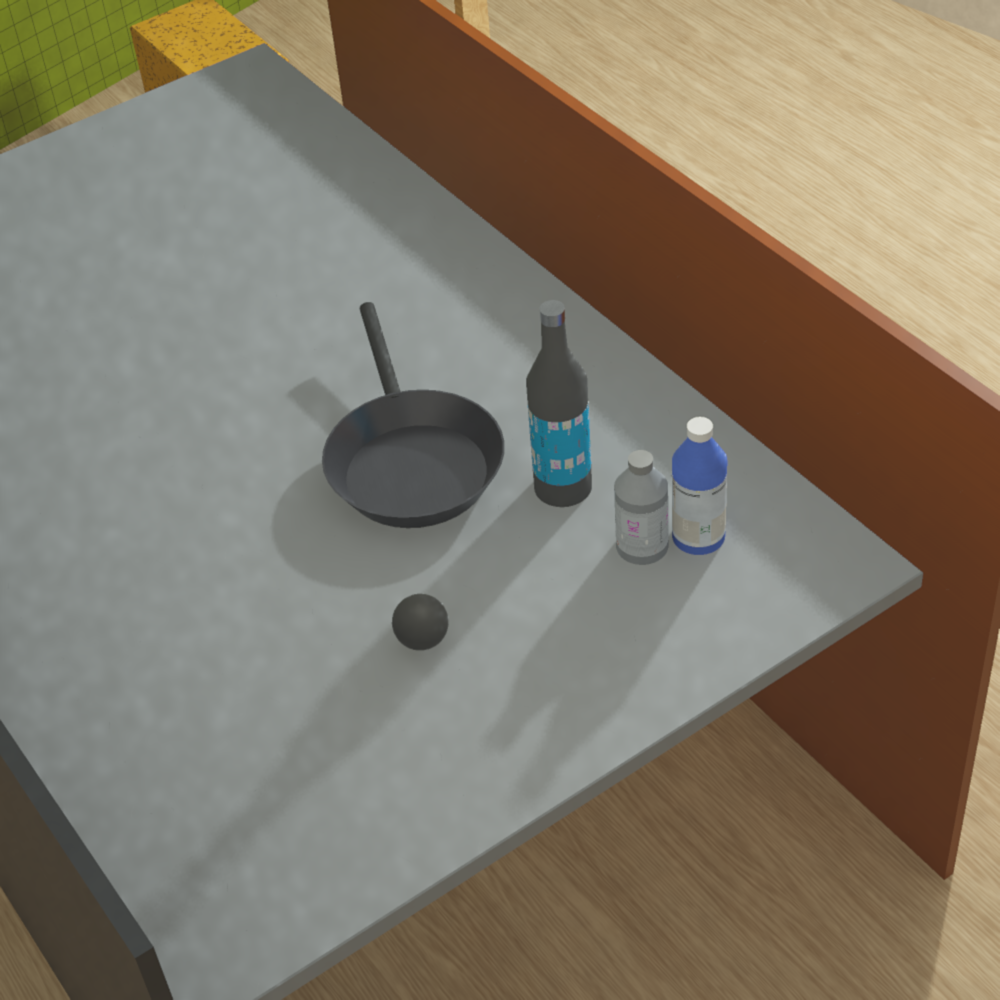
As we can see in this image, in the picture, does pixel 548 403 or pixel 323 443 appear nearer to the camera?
pixel 548 403

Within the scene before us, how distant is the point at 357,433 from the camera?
250.1 centimetres

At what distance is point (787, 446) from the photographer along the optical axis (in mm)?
2692

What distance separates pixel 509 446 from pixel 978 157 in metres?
2.139

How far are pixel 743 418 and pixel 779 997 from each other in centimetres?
86.5

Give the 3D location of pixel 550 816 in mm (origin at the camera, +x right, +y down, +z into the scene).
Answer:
(56, 354, 2087)

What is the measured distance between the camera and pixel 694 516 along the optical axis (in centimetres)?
228.5

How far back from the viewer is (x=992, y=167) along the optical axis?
4.181 metres

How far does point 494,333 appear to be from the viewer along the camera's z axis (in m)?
2.659

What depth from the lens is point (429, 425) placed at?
2.528 meters

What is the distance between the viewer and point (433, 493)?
7.993ft

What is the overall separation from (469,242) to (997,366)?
138.5 centimetres

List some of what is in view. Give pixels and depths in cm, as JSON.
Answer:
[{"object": "ball", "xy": [420, 622], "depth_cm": 220.8}, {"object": "pan", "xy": [411, 449], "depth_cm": 249.7}]

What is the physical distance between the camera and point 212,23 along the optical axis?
4026 millimetres

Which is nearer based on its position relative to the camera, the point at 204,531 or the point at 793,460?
the point at 204,531

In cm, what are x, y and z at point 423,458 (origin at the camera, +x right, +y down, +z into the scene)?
(-10.2, -5.5, 248.4)

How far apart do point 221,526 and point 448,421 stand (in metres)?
0.337

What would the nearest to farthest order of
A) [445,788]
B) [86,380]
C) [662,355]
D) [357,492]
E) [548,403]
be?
1. [445,788]
2. [548,403]
3. [357,492]
4. [86,380]
5. [662,355]
